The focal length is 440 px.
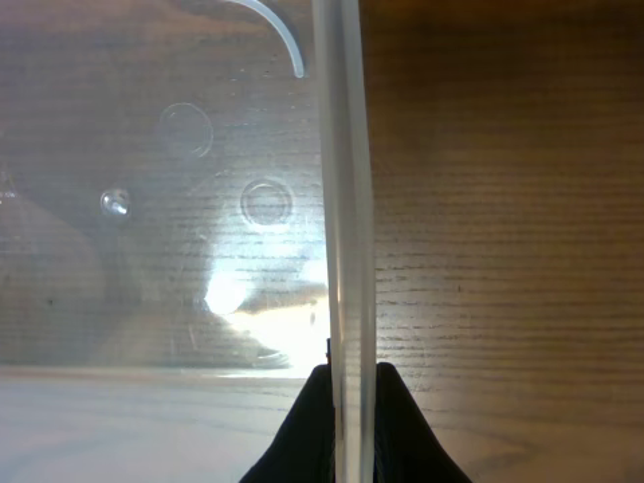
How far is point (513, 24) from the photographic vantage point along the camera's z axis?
14.0 cm

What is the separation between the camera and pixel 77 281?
0.627 feet

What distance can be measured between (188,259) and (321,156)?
0.070m

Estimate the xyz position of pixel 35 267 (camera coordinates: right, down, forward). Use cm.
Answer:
(-12.1, 1.1, 19.1)

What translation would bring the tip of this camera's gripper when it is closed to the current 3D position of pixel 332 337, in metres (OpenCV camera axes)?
(-0.001, 0.006, 0.091)

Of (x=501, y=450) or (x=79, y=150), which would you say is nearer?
(x=79, y=150)

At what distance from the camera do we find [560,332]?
0.174 m

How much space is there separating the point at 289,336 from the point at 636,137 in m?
0.153

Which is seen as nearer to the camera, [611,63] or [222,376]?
[611,63]

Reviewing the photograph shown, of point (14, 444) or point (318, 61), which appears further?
point (14, 444)

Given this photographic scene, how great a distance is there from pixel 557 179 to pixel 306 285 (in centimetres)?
10.4

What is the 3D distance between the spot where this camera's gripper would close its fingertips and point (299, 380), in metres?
0.106

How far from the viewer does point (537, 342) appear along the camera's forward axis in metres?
0.177

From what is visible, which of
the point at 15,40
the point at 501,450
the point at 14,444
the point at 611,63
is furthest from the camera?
the point at 14,444

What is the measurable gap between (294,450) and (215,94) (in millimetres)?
131

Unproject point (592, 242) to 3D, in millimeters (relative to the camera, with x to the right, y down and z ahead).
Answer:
(104, 0, 160)

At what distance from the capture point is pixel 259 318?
187mm

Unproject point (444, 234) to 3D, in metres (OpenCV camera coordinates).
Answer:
(0.048, -0.003, 0.166)

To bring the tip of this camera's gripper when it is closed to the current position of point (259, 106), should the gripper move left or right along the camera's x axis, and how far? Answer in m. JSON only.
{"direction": "left", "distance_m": 0.028}

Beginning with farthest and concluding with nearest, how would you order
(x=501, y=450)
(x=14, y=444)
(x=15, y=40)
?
1. (x=14, y=444)
2. (x=501, y=450)
3. (x=15, y=40)

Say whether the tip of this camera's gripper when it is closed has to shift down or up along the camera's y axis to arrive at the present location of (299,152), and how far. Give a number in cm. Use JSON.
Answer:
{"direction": "up", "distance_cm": 6.7}

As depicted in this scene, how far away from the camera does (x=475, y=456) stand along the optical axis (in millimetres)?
201

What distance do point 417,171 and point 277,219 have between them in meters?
0.057

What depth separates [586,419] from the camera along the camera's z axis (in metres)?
0.187

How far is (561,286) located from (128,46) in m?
0.186

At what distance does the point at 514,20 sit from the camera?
139mm

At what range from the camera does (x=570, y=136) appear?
0.149 metres
